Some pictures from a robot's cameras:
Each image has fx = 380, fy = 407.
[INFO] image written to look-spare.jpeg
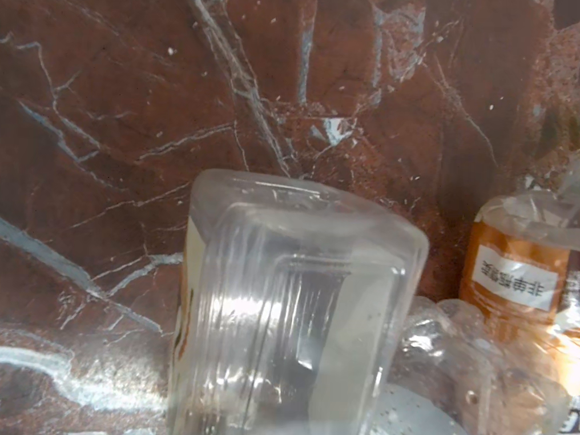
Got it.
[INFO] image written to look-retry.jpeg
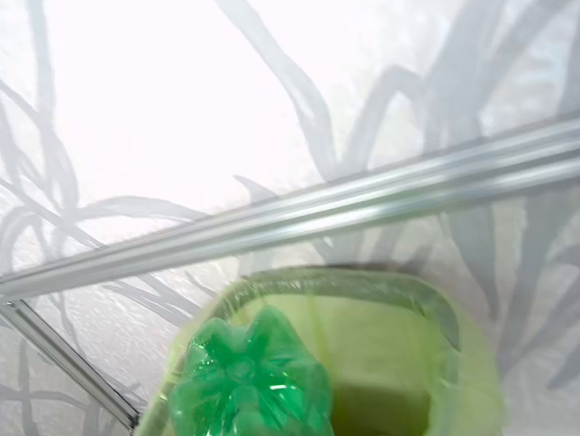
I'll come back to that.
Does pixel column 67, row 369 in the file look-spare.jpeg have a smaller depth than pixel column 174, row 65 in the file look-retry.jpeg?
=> yes
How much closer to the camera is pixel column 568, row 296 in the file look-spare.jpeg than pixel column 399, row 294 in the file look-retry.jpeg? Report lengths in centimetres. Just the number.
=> 22.1
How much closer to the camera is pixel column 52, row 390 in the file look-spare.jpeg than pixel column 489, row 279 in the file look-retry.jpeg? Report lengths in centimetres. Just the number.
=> 27.1
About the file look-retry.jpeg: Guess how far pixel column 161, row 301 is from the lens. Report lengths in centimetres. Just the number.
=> 52.1
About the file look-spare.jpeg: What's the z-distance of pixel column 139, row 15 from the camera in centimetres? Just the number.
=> 12.3
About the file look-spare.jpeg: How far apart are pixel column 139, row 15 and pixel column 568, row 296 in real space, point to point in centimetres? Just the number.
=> 16.1
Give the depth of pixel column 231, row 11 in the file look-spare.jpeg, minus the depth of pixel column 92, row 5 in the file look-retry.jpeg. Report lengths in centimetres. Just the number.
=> -17.2
